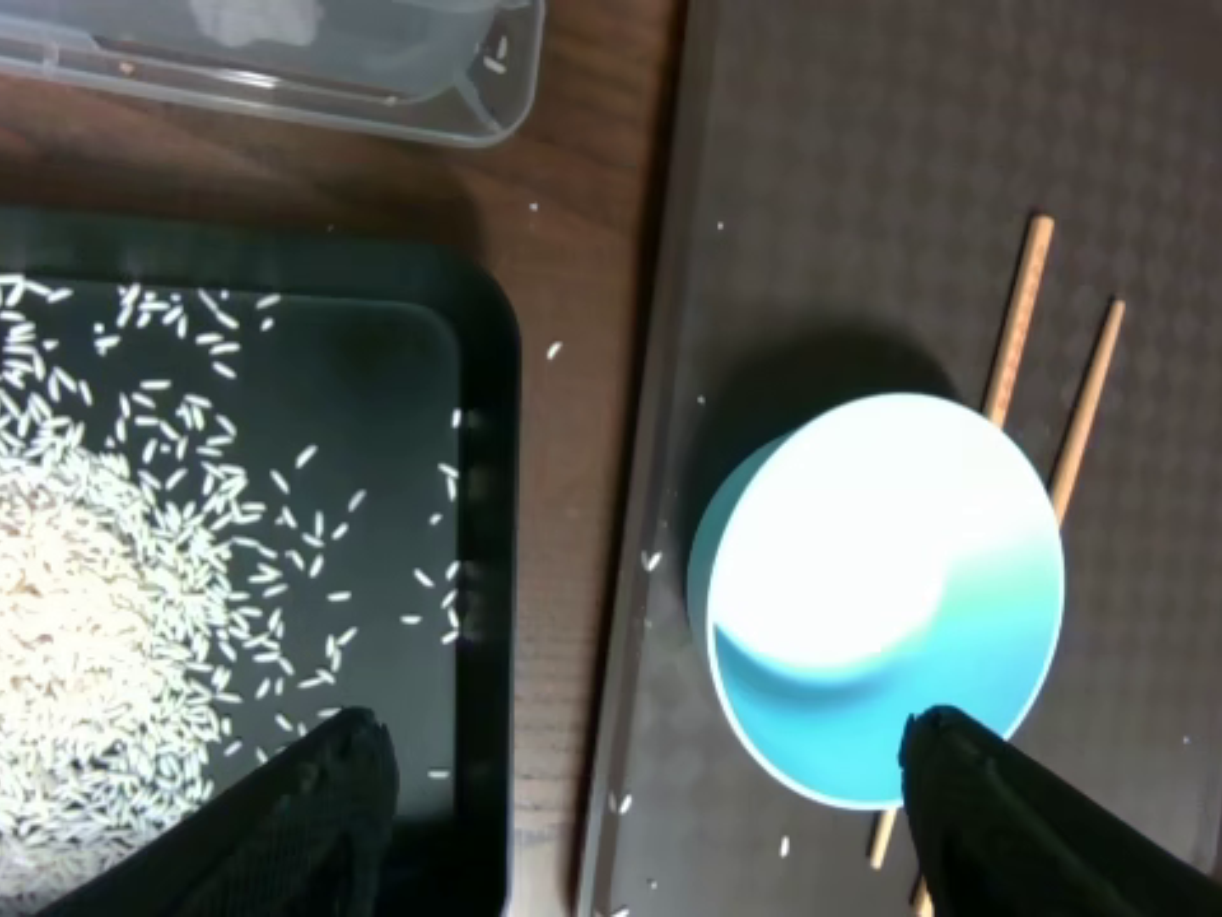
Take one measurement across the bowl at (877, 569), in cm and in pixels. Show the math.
True size ~ 11.6 cm
Edge pixels: (716, 688), (1049, 506)
Size in pixels = sqrt((1049 - 716)**2 + (688 - 506)**2) = 379 px
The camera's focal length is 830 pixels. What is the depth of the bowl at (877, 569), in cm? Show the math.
Depth = focal length * true size / size in pixels = 830 * 11.6 / 379 = 25.4 cm
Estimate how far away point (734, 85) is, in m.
0.26
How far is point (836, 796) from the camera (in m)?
0.24
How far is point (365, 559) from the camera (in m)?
0.23
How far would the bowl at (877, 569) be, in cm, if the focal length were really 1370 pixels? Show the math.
Depth = focal length * true size / size in pixels = 1370 * 11.6 / 379 = 41.9 cm
